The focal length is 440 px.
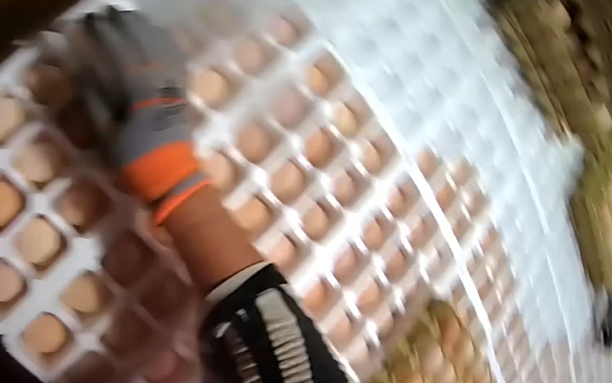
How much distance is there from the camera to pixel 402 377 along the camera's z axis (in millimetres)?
532

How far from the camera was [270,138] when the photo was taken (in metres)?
0.48

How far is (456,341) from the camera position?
576 millimetres

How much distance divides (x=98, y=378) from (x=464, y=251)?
1.774 ft

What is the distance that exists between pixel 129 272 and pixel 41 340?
122 mm

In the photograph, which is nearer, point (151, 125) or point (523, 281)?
point (151, 125)

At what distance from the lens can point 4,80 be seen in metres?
0.33

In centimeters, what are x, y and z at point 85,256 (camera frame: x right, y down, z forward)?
(-20.4, 5.9, 37.3)

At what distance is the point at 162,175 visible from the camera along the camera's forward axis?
316mm

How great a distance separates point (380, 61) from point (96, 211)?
398mm

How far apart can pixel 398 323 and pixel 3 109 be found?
21.55 inches

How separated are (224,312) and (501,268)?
1.880ft

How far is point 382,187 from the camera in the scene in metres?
0.56

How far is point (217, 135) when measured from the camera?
44.1cm

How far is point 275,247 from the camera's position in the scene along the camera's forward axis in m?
0.49

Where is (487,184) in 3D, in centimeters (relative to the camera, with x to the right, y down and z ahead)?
(29.9, -1.7, 68.0)

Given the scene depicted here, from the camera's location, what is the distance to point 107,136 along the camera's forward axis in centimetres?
29.9

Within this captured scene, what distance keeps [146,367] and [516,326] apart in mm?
676

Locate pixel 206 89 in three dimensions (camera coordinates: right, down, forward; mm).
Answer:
(-103, -111, 459)
